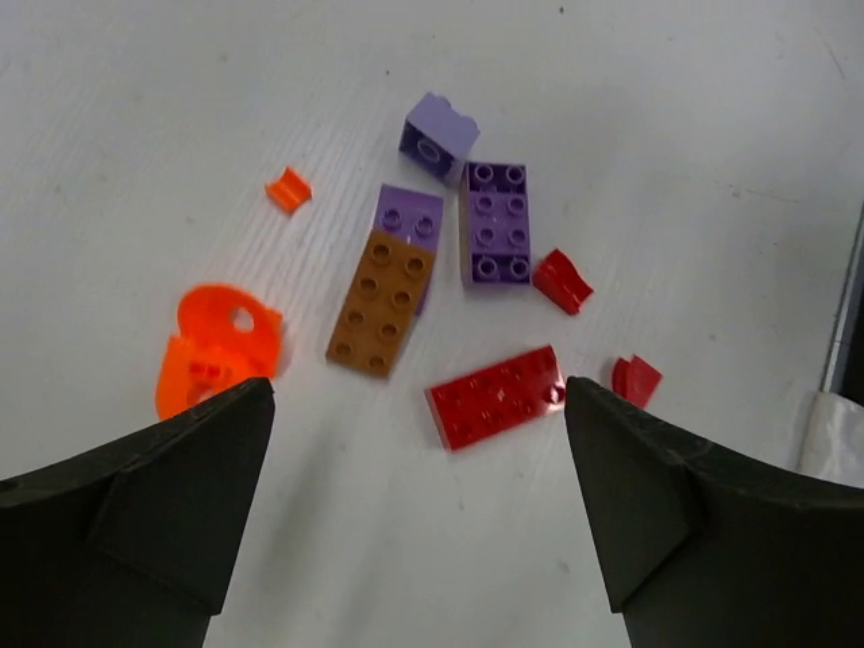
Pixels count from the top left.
(1) width check, the brown plate at column 381, row 303 vs 0.06 m: is it wider
Solution: nope
(2) width check, the lilac brick at column 443, row 127 vs 0.02 m: is it wider
Solution: yep
(3) width check, the red plate at column 497, row 396 vs 0.07 m: is it wider
Solution: nope
(4) What size is the brown plate at column 381, row 303 along its longest edge?
Solution: about 0.062 m
